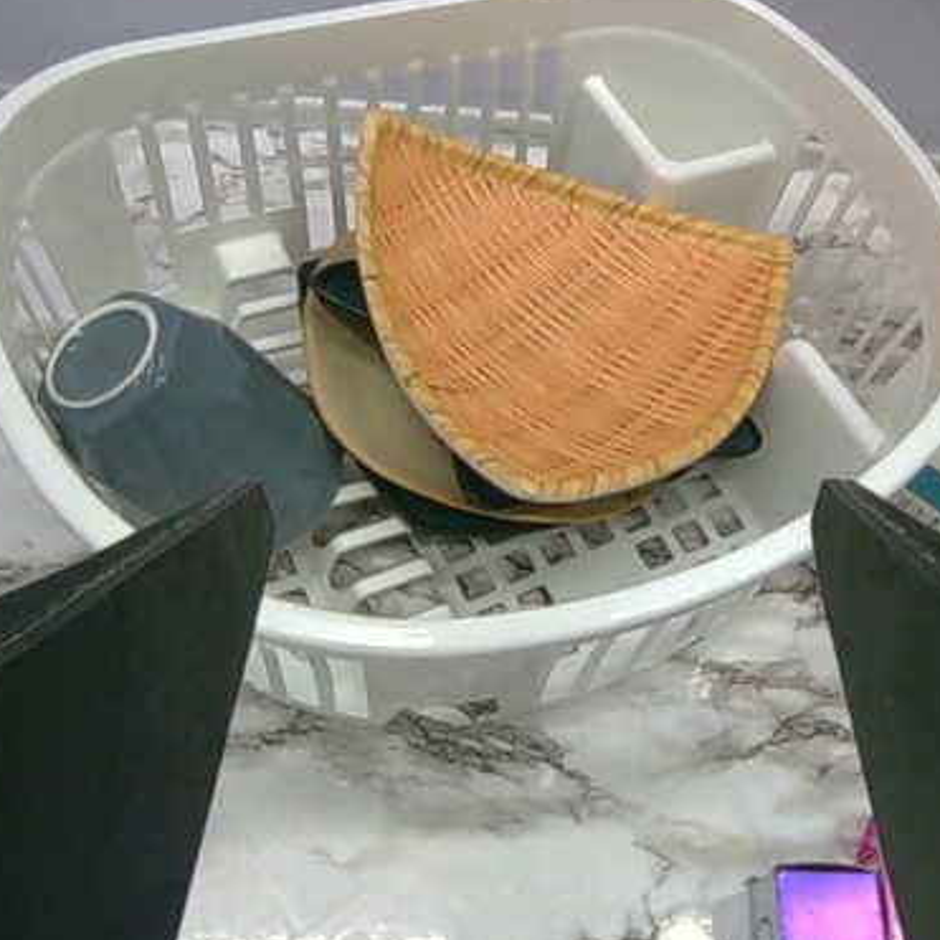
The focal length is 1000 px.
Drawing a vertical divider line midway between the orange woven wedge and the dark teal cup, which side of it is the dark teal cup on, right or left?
Left
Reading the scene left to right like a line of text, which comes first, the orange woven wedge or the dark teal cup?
The dark teal cup
